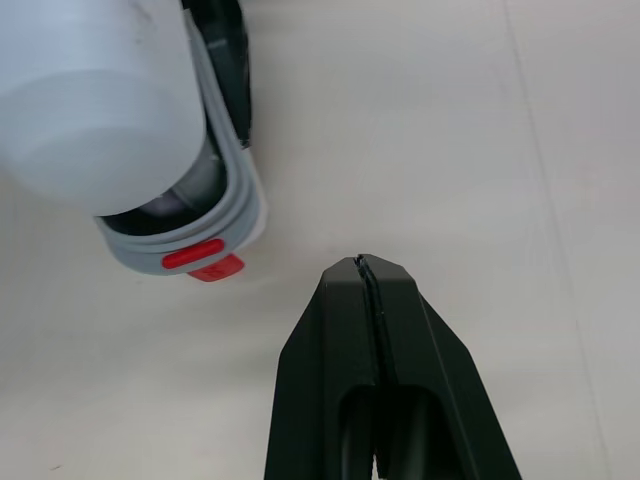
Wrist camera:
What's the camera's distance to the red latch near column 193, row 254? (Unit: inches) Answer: ~4.6 in
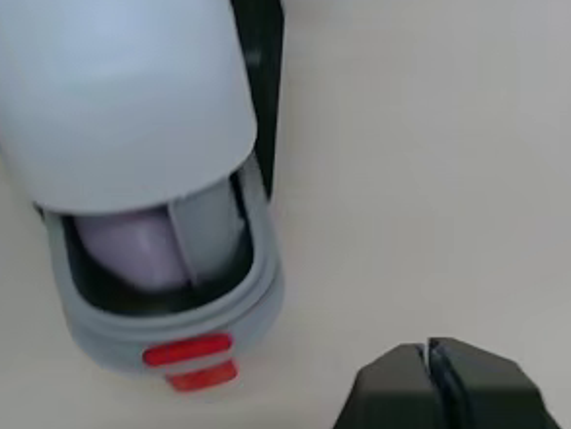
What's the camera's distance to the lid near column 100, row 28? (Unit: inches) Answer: ~5.3 in
